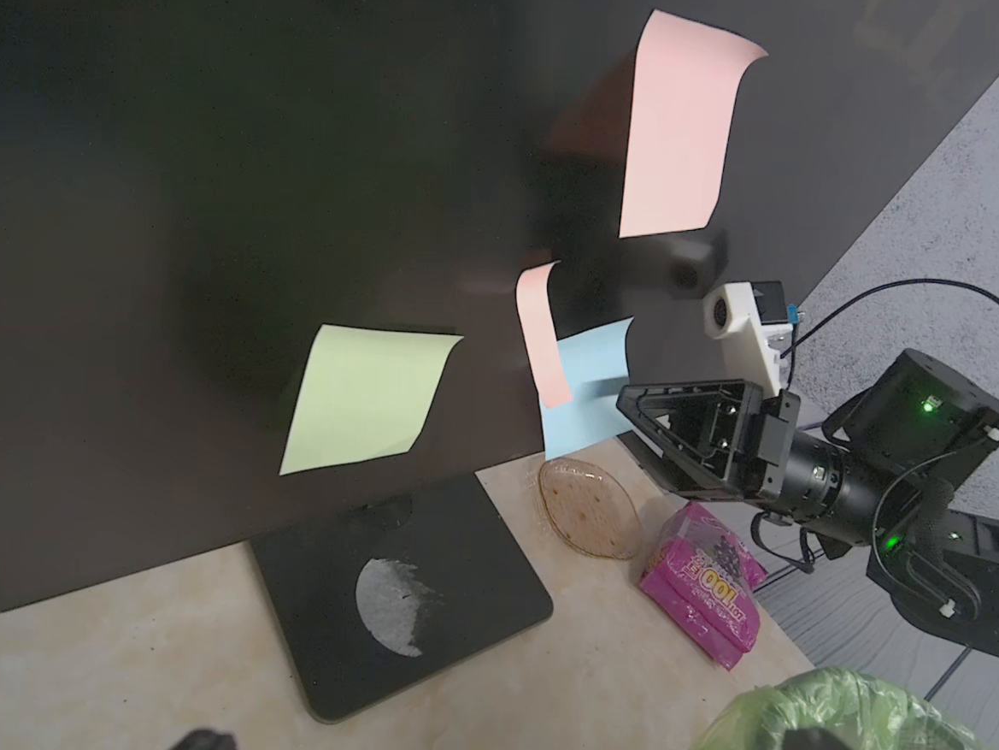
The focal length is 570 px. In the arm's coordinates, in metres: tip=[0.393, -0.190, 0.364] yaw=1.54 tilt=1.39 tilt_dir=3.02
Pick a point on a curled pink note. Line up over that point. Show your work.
Curled pink note: pixel (690, 57)
Going straight down, the gripper lands: below the image
Offset right in the image ≈ 0.052 m
Offset up in the image ≈ 0.224 m
Image right, in the arm's axes = (cos(yaw), sin(yaw)) = (cos(1.54), sin(1.54)) = (0.031, 1.000)
Image up, in the arm's axes = (-sin(yaw), cos(yaw)) = (-1.000, 0.031)
Move = offset right * image right + offset up * image up = 0.052 * (0.031, 1.000) + 0.224 * (-1.000, 0.031) = (-0.222, 0.059) m
Target = tip + move = (0.393, -0.190) + (-0.222, 0.059) = (0.171, -0.131) m
Distance to move = sqrt((-0.222)^2 + 0.059^2) = 0.230 m
Lined up before moving (within 0.02 m)? 0.230 >= 0.02, so no
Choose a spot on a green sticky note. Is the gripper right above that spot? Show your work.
Green sticky note: pixel (371, 371)
Going straight down, the gripper lands: below the image
Offset right in the image ≈ -0.023 m
Offset up in the image ≈ 0.174 m
Image right, in the arm's axes = (cos(yaw), sin(yaw)) = (cos(1.54), sin(1.54)) = (0.031, 1.000)
Image up, in the arm's axes = (-sin(yaw), cos(yaw)) = (-1.000, 0.031)
Move = offset right * image right + offset up * image up = -0.023 * (0.031, 1.000) + 0.174 * (-1.000, 0.031) = (-0.175, -0.018) m
Target = tip + move = (0.393, -0.190) + (-0.175, -0.018) = (0.218, -0.208) m
Distance to move = sqrt((-0.175)^2 + (-0.018)^2) = 0.176 m
Lined up (within 0.02 m)? 0.176 >= 0.02, so no
